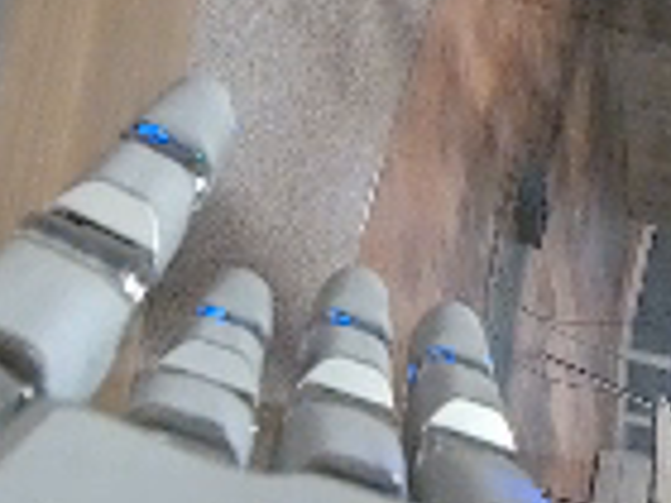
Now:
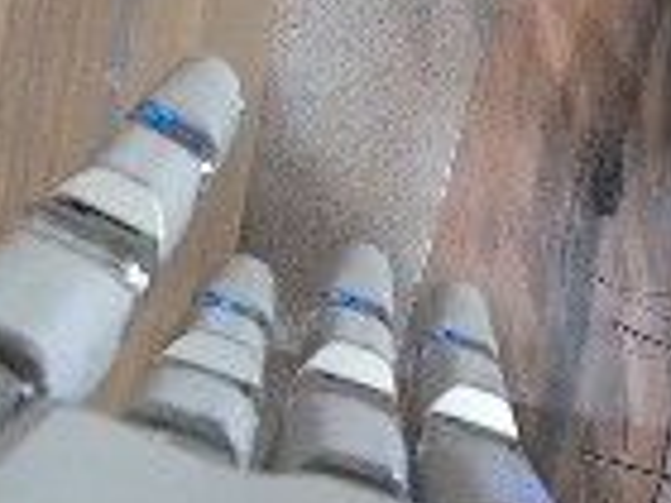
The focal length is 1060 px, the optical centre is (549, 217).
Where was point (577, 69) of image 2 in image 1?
[500, 98]
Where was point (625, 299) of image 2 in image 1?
[549, 328]
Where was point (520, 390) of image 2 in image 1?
hidden
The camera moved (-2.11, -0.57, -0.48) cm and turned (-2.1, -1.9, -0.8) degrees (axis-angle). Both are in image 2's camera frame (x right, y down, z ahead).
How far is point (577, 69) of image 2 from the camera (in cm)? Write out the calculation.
In image 1: (500, 98)
Lens distortion: small, but non-square pixels can throw off triangulation
Estimated depth ≈ 56.7 cm
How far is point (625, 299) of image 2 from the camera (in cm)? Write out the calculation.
In image 1: (549, 328)
Lens distortion: small, but non-square pixels can throw off triangulation
Estimated depth ≈ 56.7 cm
